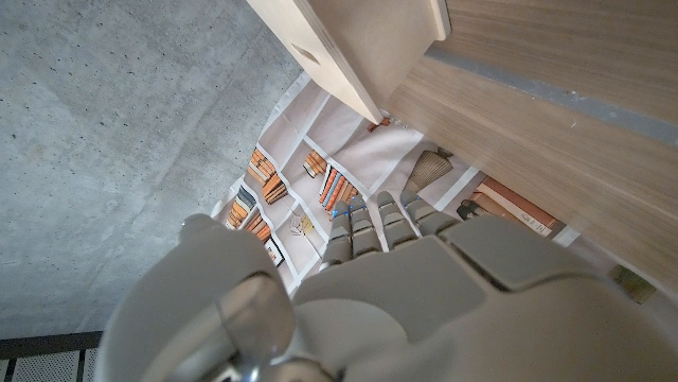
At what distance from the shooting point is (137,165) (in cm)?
86.9

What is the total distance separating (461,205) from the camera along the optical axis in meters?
0.471

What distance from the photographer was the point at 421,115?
477mm

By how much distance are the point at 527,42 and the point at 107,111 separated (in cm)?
105.1

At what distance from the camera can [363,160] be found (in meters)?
0.649

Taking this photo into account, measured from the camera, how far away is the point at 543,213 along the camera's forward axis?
39.6cm

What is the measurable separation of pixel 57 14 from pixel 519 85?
1039 millimetres

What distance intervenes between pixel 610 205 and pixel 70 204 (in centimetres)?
135.4

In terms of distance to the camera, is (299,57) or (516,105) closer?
(516,105)

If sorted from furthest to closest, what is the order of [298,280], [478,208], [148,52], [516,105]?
[148,52] → [298,280] → [478,208] → [516,105]

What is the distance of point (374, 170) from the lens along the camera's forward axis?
0.619 m

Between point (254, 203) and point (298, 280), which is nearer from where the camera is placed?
point (298, 280)

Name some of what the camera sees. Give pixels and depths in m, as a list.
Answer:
- wooden box (360, 42): 0.199 m

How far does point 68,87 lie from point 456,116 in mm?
1027

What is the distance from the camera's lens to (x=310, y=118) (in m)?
0.842

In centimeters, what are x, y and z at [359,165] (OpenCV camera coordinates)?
(7.2, -8.2, 65.3)

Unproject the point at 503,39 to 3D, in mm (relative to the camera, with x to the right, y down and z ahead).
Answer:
(147, -125, 204)

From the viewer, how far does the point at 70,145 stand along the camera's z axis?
2.450 feet
